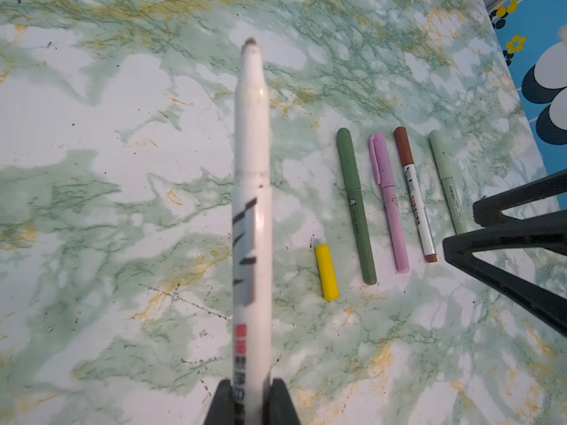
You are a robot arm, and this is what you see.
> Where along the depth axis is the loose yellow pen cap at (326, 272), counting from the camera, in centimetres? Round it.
around 25 centimeters
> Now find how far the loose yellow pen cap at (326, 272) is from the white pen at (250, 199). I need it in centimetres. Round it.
around 19 centimeters
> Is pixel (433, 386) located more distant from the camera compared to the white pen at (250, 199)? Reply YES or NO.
YES
